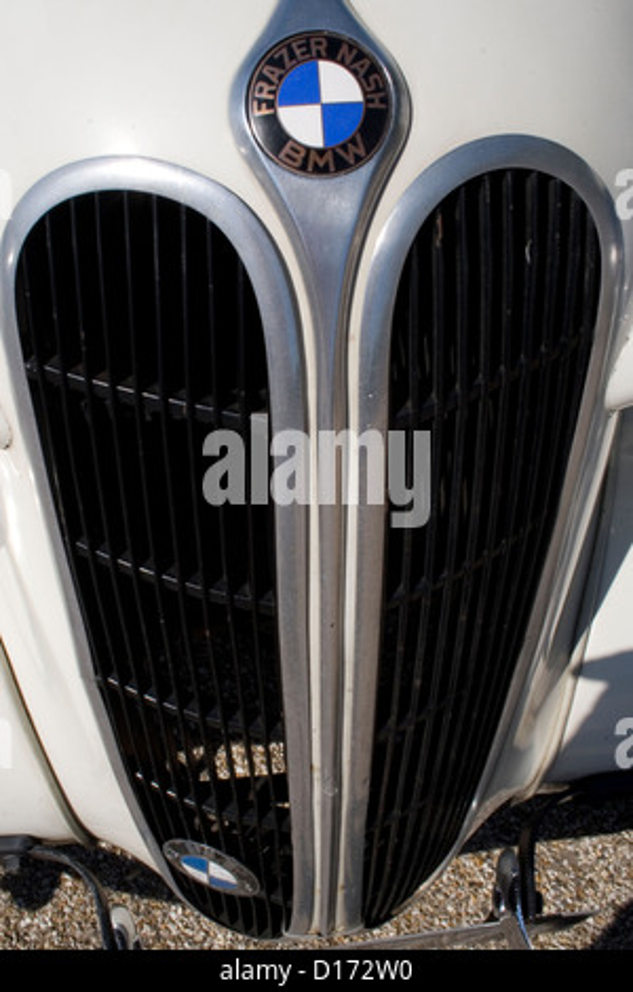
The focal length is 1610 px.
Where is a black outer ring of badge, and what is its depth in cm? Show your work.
Pixel: (292, 144)
Edge pixels: (275, 47), (363, 163)
Size in the image = sqrt((363 - 275)^2 + (163 - 47)^2) = 146 px
True size: about 8.2 cm
Depth = focal length * true size / size in the image = 1610 * 8.2 / 146 = 90.4 cm
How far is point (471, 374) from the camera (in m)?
0.952
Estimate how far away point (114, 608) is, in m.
1.076
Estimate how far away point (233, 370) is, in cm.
93.7
